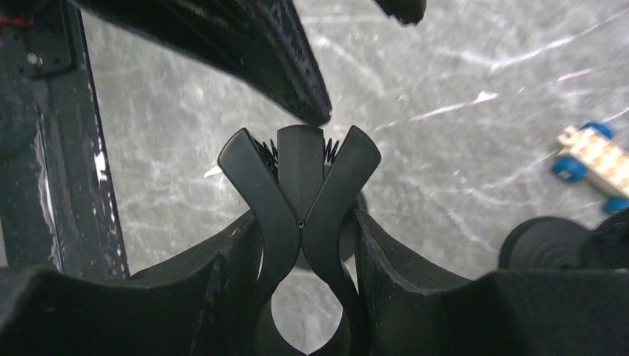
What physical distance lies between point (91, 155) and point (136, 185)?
0.204ft

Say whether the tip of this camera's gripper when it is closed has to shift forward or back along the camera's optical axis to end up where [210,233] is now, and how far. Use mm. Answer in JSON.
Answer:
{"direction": "forward", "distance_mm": 190}

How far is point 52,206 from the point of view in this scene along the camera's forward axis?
1.120ft

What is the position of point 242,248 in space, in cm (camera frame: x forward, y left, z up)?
(10.8, 2.6, -2.4)

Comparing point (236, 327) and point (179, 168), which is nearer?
point (236, 327)

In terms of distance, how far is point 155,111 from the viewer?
357 mm

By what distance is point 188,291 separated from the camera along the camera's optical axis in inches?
2.60

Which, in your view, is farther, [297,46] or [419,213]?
[419,213]

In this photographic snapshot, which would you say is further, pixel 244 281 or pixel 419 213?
pixel 419 213

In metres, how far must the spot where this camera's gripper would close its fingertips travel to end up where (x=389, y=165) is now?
0.21

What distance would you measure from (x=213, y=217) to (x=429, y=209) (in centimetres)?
22.8

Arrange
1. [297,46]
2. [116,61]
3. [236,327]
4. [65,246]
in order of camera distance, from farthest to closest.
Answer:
[116,61], [65,246], [236,327], [297,46]

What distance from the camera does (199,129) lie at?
1.158ft

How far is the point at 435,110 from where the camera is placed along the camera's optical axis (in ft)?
1.15

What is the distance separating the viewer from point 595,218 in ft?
1.09

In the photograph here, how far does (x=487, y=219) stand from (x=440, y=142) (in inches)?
3.70

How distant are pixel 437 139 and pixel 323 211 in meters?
0.27

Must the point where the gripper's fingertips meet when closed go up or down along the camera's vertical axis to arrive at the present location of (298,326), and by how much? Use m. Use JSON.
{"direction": "down", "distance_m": 0.134}

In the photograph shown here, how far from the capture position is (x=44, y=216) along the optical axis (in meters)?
0.34

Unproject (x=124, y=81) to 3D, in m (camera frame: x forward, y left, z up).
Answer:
(0.362, 0.222, 0.107)

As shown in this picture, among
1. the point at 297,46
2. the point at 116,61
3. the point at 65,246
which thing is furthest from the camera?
the point at 116,61

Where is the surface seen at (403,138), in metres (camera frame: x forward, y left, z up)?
(0.347, -0.089, 0.041)

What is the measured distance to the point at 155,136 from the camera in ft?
1.16

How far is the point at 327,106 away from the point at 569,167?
1.083 ft

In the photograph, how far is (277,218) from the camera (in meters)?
0.11

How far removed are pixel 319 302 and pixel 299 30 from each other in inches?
11.79

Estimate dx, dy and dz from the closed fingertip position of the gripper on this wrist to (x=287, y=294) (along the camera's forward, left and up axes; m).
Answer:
(0.180, 0.028, -0.102)
